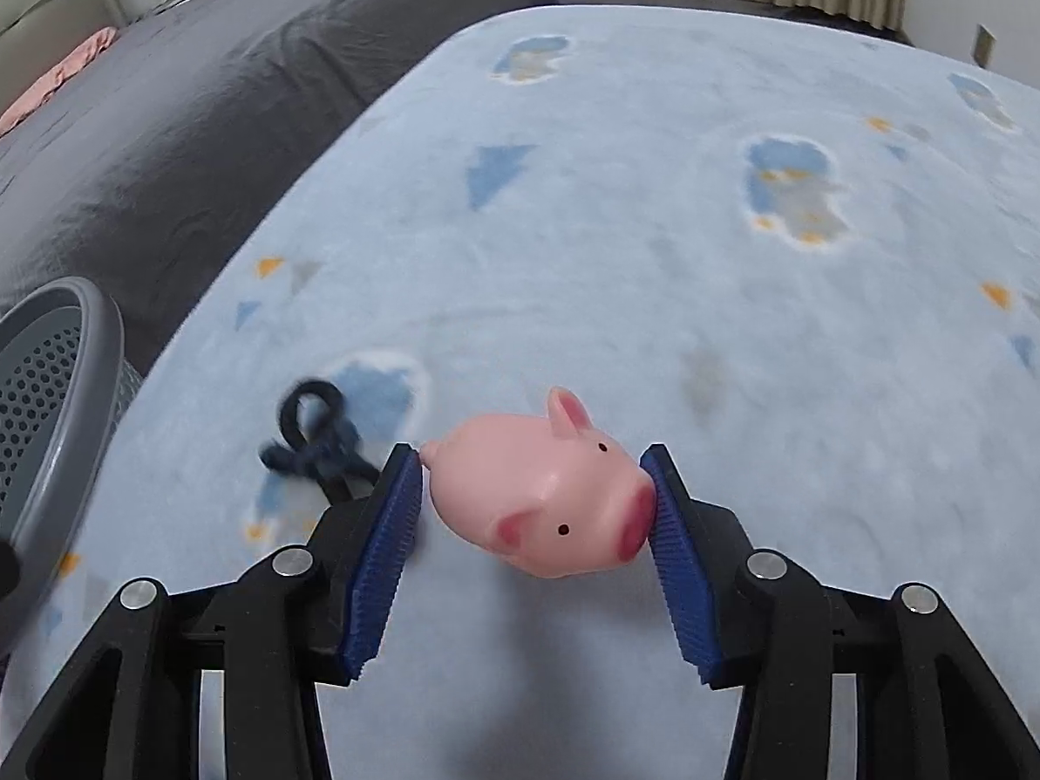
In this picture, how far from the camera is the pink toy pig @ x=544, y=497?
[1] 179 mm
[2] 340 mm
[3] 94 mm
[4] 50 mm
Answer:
[3]
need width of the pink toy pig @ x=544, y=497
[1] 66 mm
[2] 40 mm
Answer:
[2]
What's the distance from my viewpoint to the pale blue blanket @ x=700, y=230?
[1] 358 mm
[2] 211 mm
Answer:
[2]
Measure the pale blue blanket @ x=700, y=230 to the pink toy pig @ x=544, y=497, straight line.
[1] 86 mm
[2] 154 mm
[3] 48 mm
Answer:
[2]
